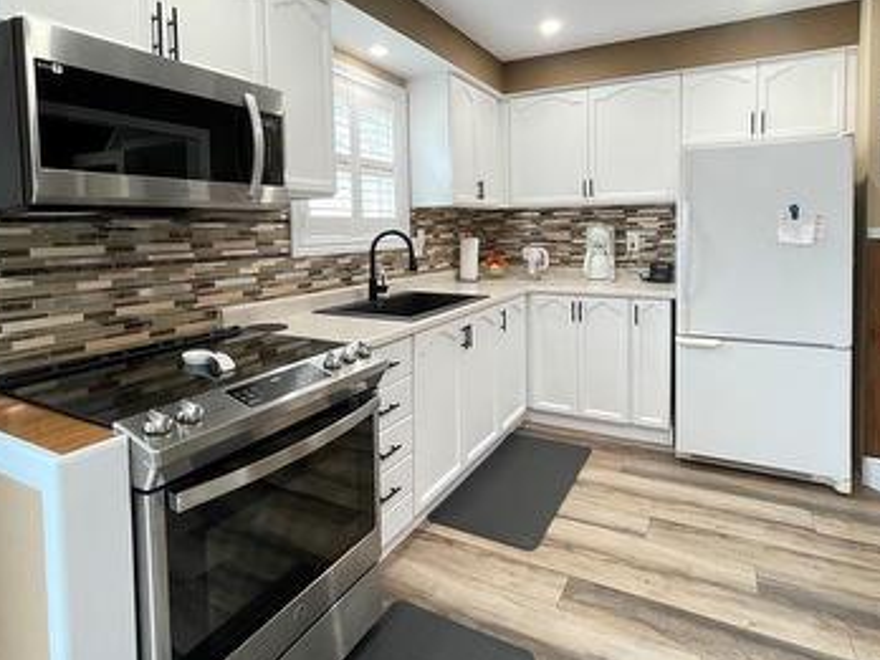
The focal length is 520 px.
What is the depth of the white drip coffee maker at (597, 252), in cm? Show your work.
Edges: (599, 223), (599, 280)
True size: about 38.7 cm
Apparent size = 280 - 223 = 57 px
Distance from the camera = focal length * true size / apparent size = 520 * 38.7 / 57 = 353.1 cm
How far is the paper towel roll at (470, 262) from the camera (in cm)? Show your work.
Edges: (469, 236), (469, 282)
True size: about 32.3 cm
Apparent size = 282 - 236 = 46 px
Distance from the camera = focal length * true size / apparent size = 520 * 32.3 / 46 = 365.1 cm
